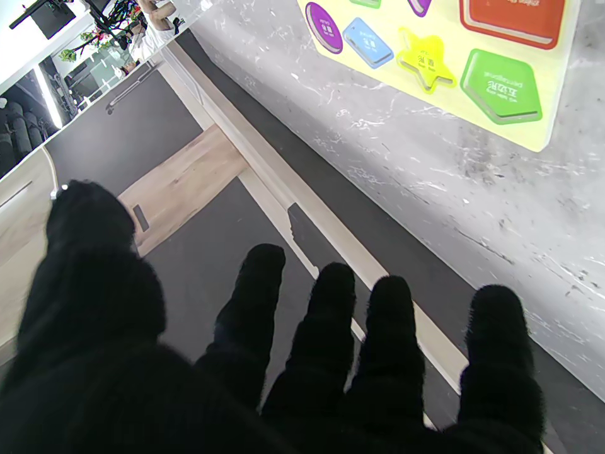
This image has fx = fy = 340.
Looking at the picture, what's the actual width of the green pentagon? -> 2 inches
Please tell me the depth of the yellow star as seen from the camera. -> 9 inches
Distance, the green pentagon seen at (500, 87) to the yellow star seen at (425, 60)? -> 2 inches
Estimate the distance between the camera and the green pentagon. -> 7 inches
